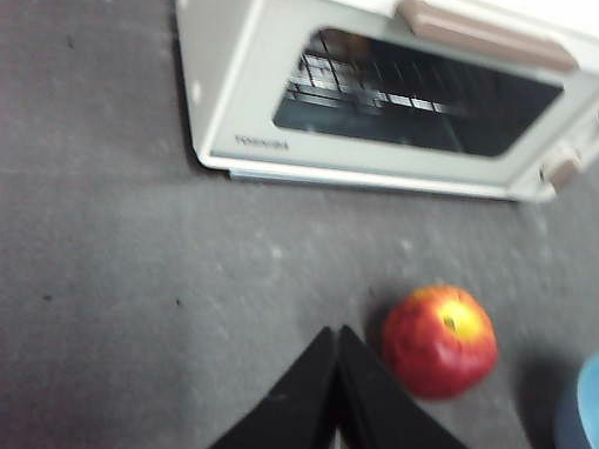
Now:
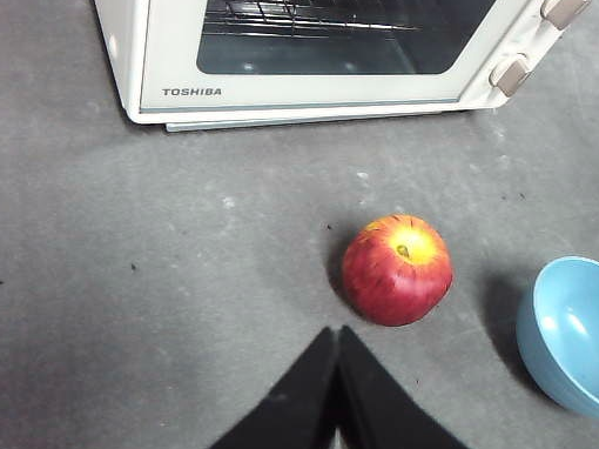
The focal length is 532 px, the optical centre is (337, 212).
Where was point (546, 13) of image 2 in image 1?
out of view
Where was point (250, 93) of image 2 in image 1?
[313, 151]
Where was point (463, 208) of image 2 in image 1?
[503, 293]
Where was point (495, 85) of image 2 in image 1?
[545, 178]
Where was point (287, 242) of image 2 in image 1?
[328, 300]
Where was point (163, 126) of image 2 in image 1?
[227, 172]
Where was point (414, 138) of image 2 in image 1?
[458, 217]
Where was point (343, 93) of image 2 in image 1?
[398, 164]
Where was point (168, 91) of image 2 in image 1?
[240, 139]
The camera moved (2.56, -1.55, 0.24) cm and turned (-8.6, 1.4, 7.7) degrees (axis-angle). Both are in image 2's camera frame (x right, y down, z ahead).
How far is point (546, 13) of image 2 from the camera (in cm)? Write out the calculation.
Match in image 1: out of view, so can't triangulate
Depth by eye: about 43.6 cm
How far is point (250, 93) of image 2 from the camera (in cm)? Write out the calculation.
Match in image 1: (313, 151)
Lens distortion: small
Without the rotation = (313, 151) rotated by (8.6, -1.4, -7.7) degrees = (285, 73)
Disparity in x = 285 - 250 = 35 px
Pixels from centre = 285 - 337 = -52 px
Depth = (focal length * move right - pixels from centre * move ahead) / disparity = (532 * 2.56 - (-52) * 0.24) / 35 = (1361.92 - (-12.48)) / 35 = 1374.4 / 35 = 39.3 cm
